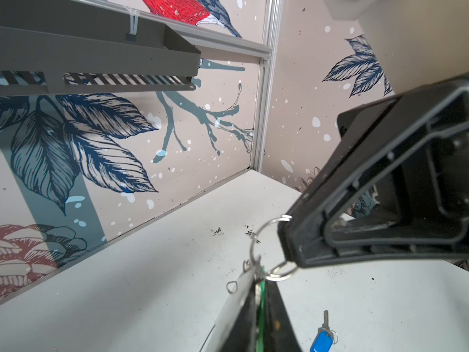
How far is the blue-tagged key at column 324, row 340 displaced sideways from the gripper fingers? Right by 111 millimetres
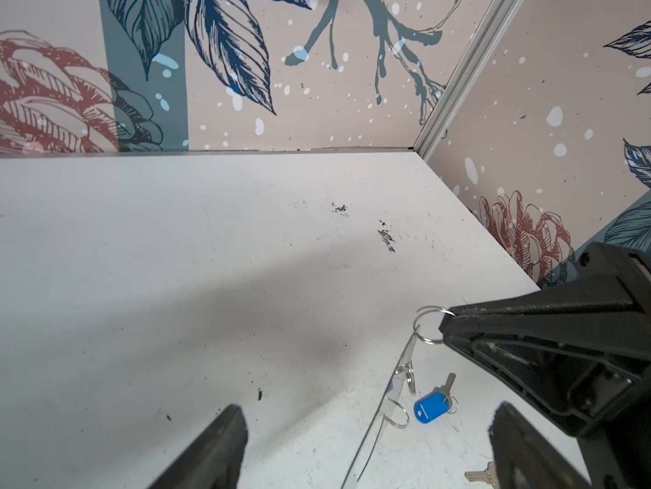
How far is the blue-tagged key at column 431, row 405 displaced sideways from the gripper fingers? Right by 75 millimetres
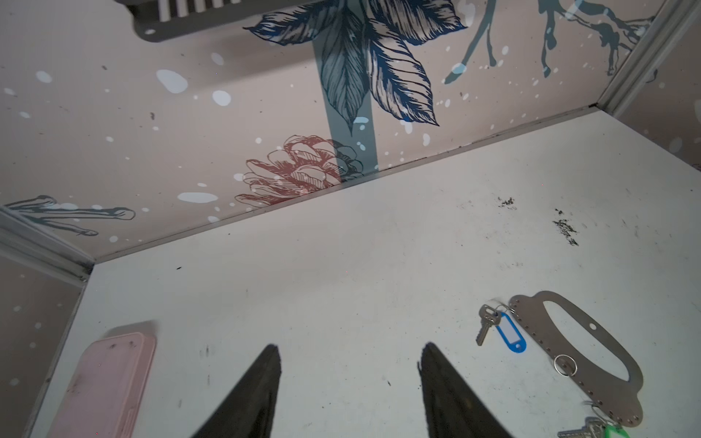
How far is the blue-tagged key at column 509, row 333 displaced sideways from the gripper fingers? Right by 215 millimetres
